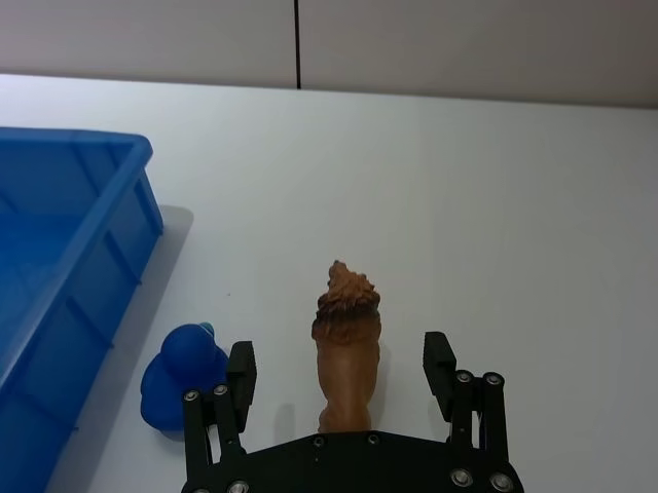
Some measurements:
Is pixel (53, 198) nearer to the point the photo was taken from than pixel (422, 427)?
no
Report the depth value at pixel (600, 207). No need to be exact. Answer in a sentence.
The camera is 34 cm from pixel (600, 207).
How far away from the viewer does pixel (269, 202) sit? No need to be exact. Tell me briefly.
Around 33 cm.
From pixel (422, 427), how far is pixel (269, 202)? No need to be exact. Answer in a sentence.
The distance is about 20 cm.
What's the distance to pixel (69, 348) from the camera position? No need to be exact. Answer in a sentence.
The depth is 20 cm.
